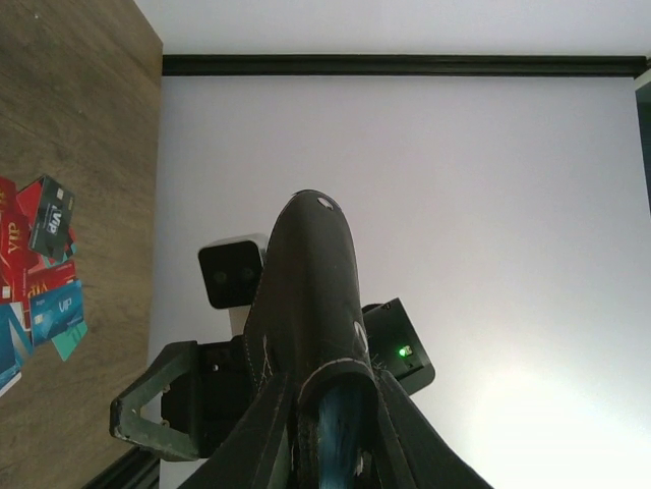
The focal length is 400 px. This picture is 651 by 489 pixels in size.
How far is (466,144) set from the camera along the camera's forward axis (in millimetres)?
793

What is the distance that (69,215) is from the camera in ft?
1.54

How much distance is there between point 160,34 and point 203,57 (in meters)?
0.09

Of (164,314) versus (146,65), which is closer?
(146,65)

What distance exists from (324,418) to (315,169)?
735 millimetres

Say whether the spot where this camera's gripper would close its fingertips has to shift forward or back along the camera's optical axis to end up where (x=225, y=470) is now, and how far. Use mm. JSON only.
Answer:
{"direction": "back", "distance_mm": 41}

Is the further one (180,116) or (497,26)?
(180,116)

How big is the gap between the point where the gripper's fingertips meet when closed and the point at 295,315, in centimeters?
2.2

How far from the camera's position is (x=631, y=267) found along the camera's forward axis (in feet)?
2.54

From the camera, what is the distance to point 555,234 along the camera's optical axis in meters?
0.78

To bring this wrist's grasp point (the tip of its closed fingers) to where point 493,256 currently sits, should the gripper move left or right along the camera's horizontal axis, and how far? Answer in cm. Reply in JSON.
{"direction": "right", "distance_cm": 31.8}

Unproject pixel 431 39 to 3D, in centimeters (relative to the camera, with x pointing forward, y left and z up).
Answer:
(73.9, -19.1, 39.0)

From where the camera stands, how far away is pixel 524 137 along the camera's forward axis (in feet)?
2.61

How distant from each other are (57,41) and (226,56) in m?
0.37

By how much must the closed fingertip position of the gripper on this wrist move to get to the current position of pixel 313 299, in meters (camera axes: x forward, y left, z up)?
(0.004, 0.005, 0.022)

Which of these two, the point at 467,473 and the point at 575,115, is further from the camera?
the point at 575,115

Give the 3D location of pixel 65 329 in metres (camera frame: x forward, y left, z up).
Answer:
(0.462, 0.310, -0.095)

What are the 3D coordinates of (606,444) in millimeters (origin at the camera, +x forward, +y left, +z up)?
(739, -520, -368)

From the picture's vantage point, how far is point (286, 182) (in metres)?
0.78

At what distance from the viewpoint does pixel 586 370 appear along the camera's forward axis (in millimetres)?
752

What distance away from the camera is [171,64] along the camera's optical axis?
30.79 inches

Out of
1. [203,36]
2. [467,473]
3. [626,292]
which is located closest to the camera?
[467,473]

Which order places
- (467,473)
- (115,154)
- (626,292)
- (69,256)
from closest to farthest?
1. (467,473)
2. (69,256)
3. (115,154)
4. (626,292)

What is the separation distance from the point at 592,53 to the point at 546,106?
0.427 feet

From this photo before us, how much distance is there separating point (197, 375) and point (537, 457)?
748mm

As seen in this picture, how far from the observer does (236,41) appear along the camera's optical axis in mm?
738

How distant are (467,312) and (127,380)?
0.60 meters
